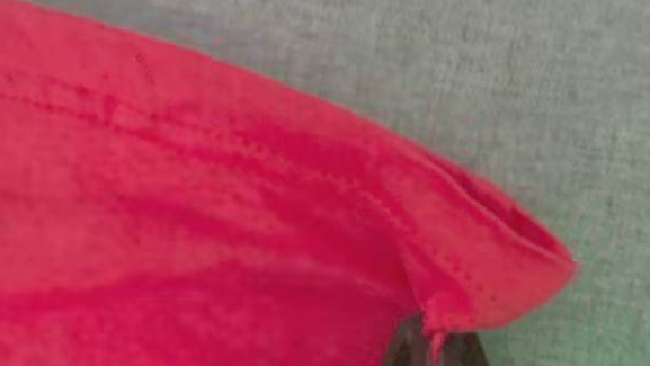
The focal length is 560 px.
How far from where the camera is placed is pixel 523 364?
119mm

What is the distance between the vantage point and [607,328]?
0.385ft

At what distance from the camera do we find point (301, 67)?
146 mm

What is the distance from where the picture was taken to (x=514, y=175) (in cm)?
12.8

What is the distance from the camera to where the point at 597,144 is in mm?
123

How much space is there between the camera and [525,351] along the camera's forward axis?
0.392 ft

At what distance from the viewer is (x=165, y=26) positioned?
0.504 feet
